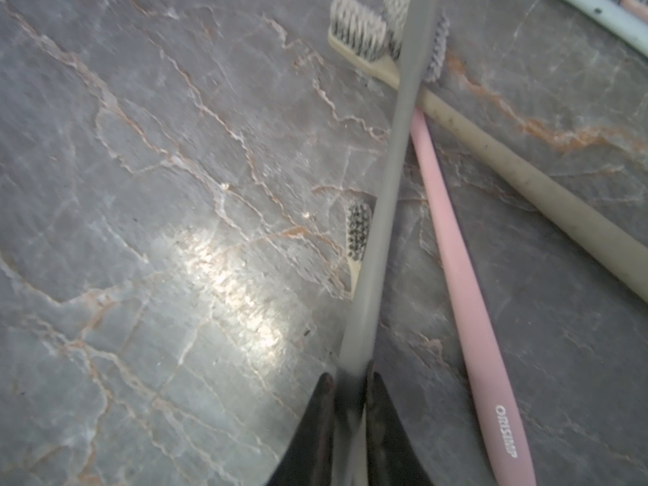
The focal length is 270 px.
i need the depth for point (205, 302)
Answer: Roughly 11.3 cm from the viewpoint.
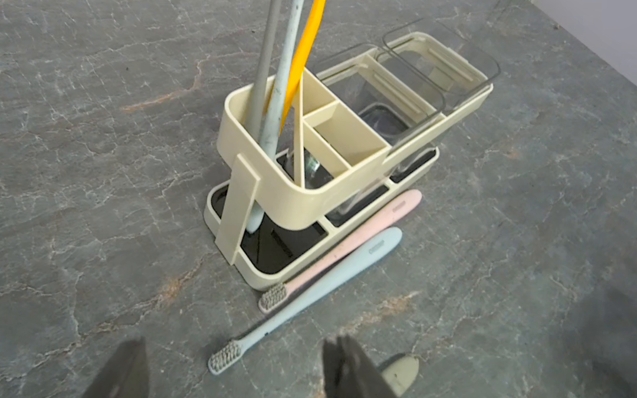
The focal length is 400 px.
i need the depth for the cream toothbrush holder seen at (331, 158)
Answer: Roughly 23.1 cm from the viewpoint.
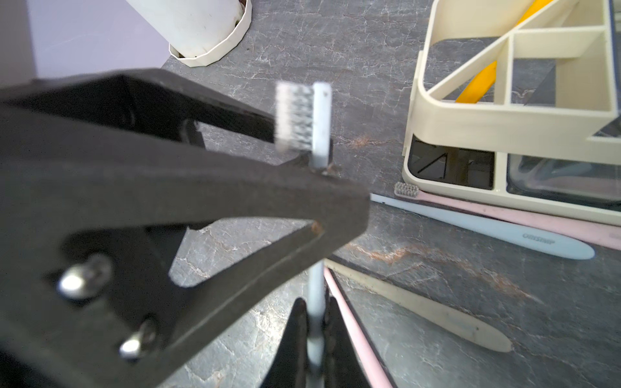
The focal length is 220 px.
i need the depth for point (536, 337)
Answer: Roughly 15.2 cm from the viewpoint.
